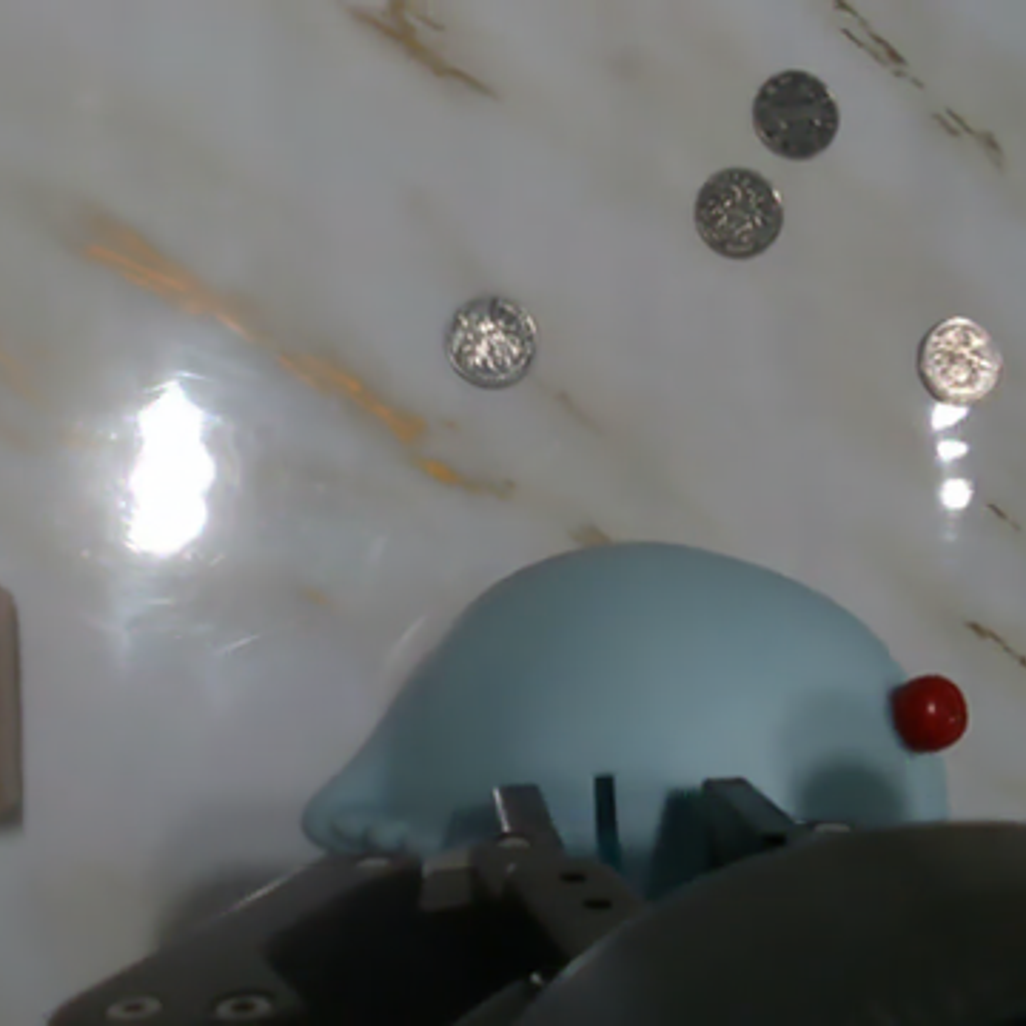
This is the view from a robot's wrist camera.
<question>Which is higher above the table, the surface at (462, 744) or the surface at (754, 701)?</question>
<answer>surface at (754, 701)</answer>
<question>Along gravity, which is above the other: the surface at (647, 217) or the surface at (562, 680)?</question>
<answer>surface at (562, 680)</answer>
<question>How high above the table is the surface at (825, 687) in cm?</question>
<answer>12.0</answer>
